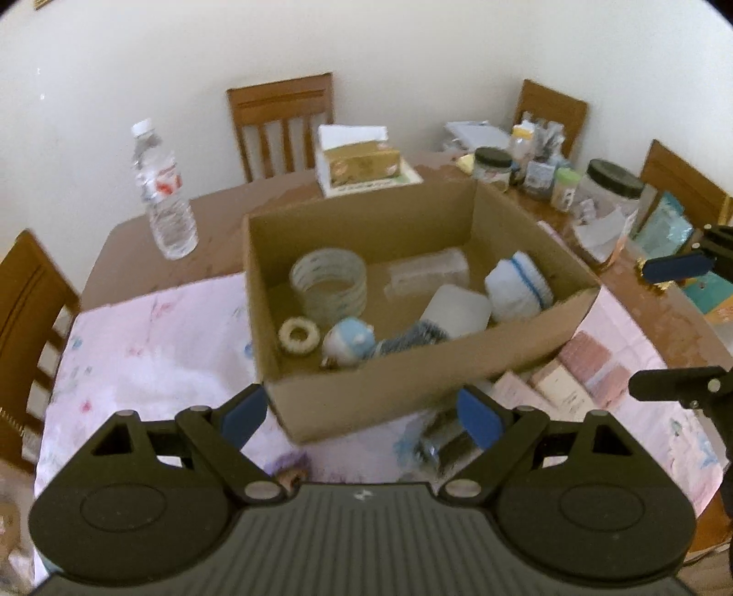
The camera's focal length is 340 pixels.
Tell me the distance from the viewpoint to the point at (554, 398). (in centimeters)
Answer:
26.8 cm
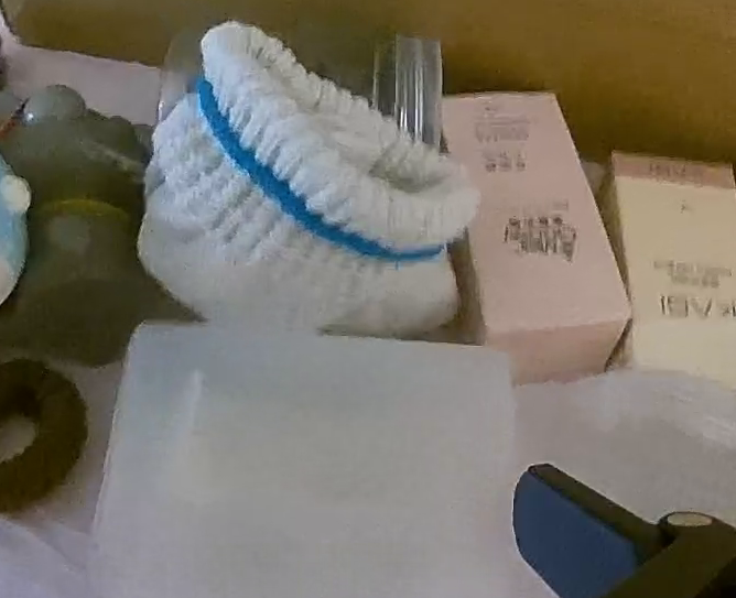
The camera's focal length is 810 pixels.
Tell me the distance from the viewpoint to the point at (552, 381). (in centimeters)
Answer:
21.7 cm
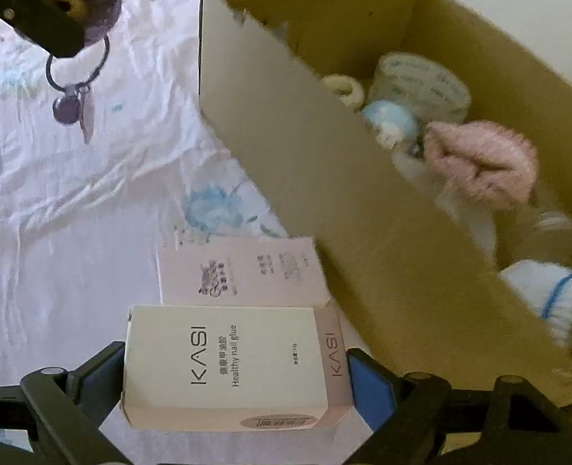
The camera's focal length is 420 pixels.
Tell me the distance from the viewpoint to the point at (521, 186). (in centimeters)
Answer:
20.1 cm
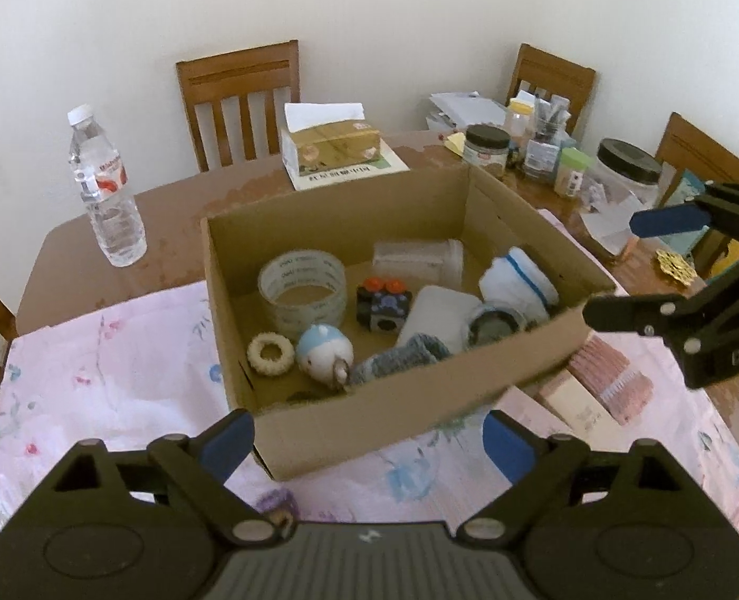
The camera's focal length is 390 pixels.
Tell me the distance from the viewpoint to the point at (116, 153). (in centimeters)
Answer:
38.0 cm
